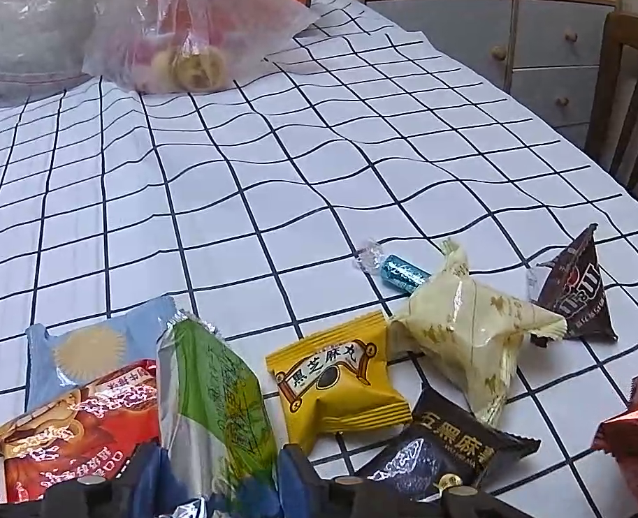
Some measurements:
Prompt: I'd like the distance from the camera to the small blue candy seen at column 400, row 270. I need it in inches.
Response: approx. 10.8 in

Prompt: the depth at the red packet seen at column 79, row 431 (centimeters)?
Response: approx. 18.0 cm

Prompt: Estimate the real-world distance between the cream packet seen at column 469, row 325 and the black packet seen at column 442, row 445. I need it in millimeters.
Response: approx. 50 mm

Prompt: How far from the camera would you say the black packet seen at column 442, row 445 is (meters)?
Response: approx. 0.178 m

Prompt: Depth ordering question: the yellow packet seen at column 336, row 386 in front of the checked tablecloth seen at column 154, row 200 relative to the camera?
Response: yes

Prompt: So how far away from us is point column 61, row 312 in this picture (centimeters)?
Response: approx. 27.0 cm

